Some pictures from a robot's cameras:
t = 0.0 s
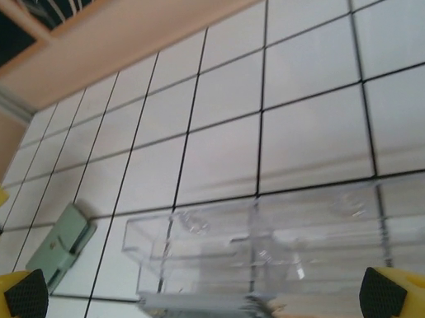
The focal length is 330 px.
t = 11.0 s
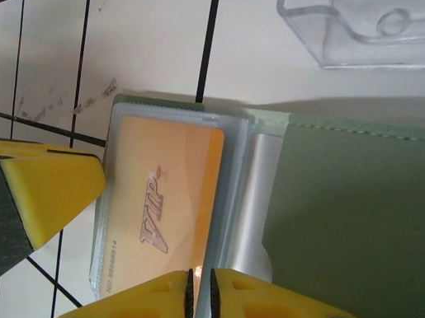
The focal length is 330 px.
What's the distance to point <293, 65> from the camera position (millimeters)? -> 110
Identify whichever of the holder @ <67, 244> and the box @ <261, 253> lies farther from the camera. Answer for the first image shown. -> holder
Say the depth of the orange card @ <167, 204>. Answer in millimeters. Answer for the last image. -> 125
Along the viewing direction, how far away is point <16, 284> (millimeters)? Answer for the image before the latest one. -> 78
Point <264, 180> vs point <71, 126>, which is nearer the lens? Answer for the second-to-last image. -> point <264, 180>
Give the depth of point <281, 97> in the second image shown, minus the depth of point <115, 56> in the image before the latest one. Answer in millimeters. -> -508
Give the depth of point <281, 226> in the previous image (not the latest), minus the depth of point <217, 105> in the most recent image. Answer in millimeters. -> 145
